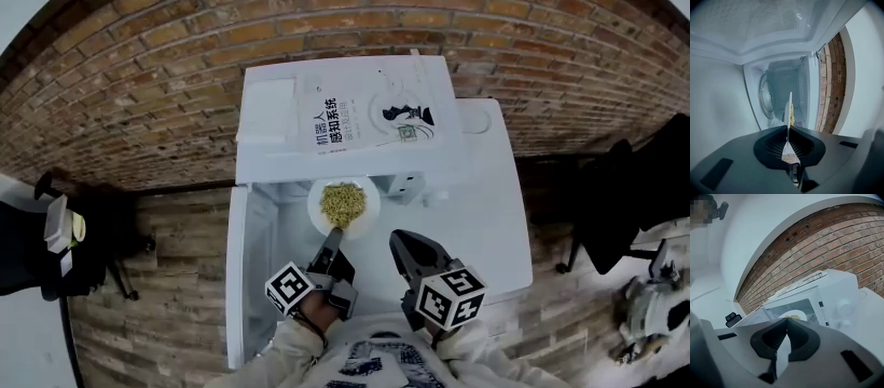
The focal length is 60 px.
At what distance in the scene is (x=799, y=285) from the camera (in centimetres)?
24.6

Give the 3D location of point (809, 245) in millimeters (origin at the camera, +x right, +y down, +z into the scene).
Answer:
(168, -335, 340)

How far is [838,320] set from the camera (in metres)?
0.127

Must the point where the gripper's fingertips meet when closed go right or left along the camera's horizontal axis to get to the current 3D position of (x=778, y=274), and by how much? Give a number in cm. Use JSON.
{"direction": "left", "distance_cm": 8.0}

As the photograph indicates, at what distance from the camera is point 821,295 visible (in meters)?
0.137

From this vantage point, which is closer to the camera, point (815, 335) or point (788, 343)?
point (815, 335)

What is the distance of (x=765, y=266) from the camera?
0.590 metres

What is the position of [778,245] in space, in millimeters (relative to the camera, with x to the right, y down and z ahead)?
(-79, -410, 438)

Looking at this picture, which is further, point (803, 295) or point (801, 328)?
point (803, 295)

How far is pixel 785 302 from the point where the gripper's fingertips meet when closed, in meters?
0.129

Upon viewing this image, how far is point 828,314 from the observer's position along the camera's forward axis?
141mm

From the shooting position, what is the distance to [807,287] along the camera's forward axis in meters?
0.179

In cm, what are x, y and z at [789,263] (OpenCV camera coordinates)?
(2.0, -23.2, 46.4)

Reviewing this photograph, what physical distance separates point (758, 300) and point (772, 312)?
0.679 m

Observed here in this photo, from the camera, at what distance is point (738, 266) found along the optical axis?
1.956ft

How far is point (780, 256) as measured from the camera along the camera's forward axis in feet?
1.549

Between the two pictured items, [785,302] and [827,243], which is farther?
[827,243]

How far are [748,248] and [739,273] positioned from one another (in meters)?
0.392

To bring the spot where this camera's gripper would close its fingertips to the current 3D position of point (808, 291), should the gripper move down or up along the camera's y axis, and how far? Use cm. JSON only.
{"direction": "up", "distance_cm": 5.1}

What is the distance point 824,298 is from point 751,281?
954 millimetres

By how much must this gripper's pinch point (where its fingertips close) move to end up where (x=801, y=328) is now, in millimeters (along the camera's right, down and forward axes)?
(25, -2, -39)

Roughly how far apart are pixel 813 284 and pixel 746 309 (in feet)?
6.443

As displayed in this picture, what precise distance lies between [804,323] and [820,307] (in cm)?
12.5

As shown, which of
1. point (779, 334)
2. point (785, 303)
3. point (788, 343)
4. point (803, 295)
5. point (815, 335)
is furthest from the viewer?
point (788, 343)

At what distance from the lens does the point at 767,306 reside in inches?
12.57

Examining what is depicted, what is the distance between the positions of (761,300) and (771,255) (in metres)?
0.660

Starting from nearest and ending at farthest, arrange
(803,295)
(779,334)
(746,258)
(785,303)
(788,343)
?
(779,334)
(803,295)
(785,303)
(788,343)
(746,258)
